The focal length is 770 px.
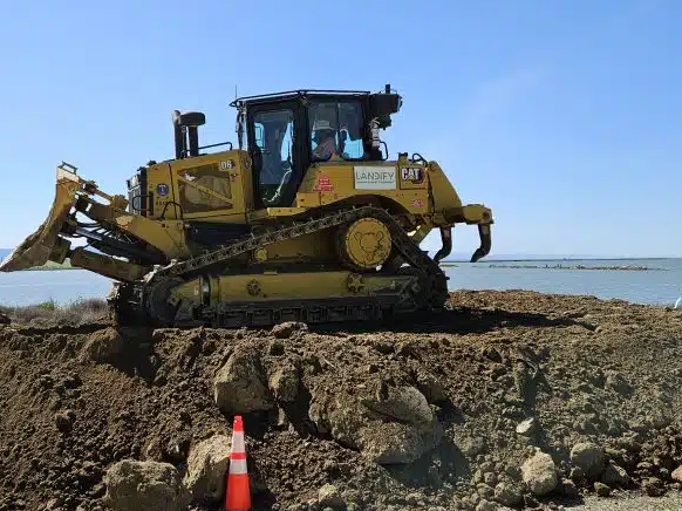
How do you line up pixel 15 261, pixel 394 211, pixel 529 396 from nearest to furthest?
1. pixel 529 396
2. pixel 15 261
3. pixel 394 211

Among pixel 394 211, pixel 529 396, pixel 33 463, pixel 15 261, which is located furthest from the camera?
pixel 394 211

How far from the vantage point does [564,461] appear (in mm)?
7203

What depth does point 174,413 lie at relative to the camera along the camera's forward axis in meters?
7.24

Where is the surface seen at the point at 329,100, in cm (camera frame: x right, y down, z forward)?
(-18, -233, 1162)

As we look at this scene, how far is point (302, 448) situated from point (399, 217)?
5.89 meters

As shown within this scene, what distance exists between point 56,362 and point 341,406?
3166mm

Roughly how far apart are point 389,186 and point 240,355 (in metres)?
5.10

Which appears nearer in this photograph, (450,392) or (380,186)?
(450,392)

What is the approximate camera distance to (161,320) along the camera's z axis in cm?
1036

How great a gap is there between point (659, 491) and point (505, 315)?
18.0ft

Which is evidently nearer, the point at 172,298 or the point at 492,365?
the point at 492,365

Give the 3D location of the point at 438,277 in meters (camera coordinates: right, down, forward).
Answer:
(1.47, 0.33, 12.15)

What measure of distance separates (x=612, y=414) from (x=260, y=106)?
6.36 meters

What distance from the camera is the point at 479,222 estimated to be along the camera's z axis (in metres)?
12.5

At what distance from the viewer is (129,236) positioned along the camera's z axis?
11.0 metres

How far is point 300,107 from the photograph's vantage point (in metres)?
11.4

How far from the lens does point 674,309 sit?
41.1ft

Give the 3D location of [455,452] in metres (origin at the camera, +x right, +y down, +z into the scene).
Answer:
(1.00, 1.76, 7.13)

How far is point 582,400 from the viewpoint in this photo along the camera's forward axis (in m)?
8.01

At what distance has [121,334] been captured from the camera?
329 inches

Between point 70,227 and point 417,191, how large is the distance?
522 centimetres
